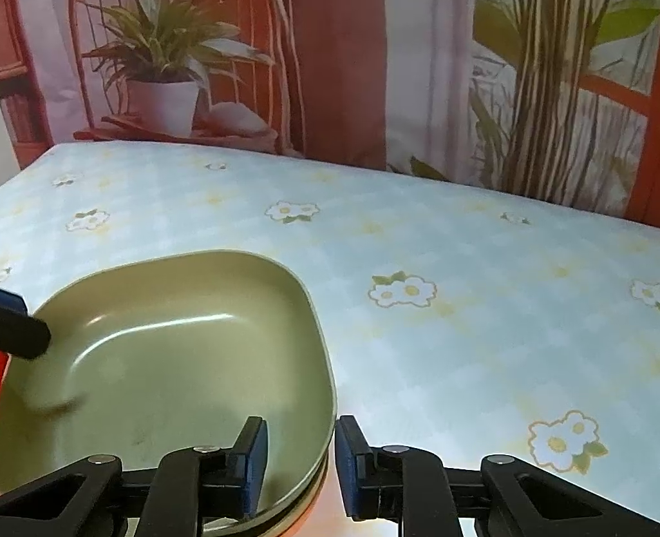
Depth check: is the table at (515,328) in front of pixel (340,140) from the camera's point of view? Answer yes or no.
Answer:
Yes.
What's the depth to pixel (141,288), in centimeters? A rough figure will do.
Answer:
22 cm.
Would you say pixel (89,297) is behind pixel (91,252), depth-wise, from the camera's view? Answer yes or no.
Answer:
No.
